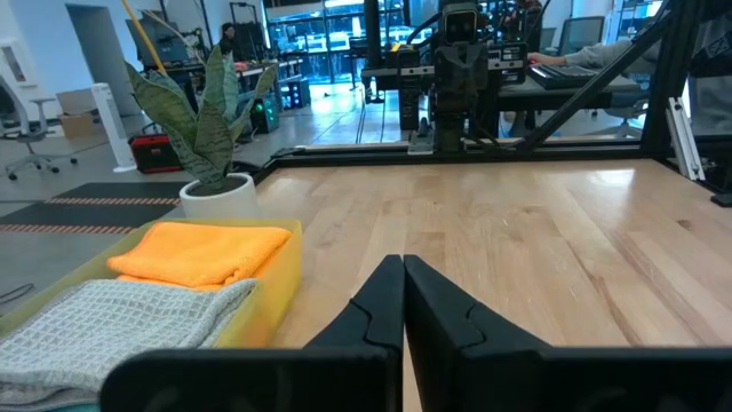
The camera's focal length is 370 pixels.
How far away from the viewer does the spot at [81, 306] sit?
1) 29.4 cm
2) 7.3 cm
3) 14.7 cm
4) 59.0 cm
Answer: 1
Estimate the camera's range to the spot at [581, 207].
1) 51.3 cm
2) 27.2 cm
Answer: 1
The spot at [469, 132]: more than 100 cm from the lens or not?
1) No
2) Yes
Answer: 1
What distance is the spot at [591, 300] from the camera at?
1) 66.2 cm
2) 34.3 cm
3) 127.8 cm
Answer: 2
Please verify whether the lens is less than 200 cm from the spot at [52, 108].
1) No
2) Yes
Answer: 1
